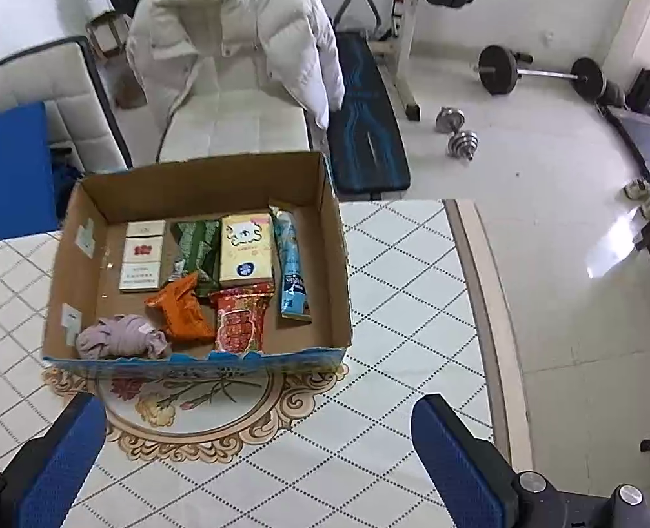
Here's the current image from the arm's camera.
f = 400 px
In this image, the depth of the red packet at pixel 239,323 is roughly 45.6 centimetres.
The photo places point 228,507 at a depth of 38.5 centimetres.
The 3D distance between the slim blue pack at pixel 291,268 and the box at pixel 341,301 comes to 9.4 centimetres.
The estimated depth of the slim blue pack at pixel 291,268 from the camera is 49.3 centimetres.
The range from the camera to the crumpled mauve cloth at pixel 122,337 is 42.0 centimetres.
